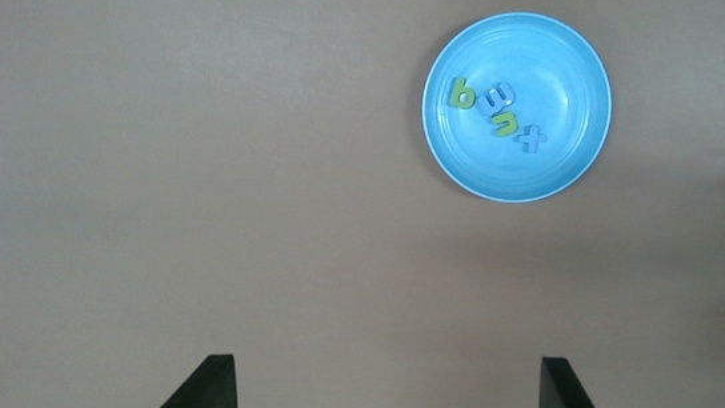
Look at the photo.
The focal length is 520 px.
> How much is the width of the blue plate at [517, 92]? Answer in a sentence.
The width of the blue plate at [517, 92] is 19.8 centimetres.
